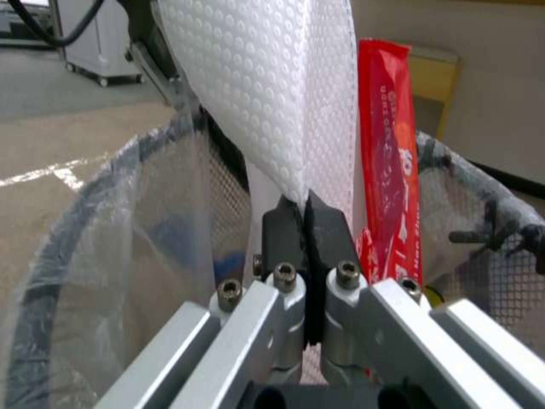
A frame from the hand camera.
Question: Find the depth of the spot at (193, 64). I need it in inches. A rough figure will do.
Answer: 5 in

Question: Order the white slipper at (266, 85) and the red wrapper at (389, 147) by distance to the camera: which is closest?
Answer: the white slipper

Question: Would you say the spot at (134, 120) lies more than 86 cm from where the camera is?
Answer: yes

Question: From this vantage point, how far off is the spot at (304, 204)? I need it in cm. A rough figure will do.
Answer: 12 cm

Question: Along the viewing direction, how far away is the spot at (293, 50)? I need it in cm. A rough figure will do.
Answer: 12 cm

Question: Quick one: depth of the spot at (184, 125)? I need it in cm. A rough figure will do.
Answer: 18 cm

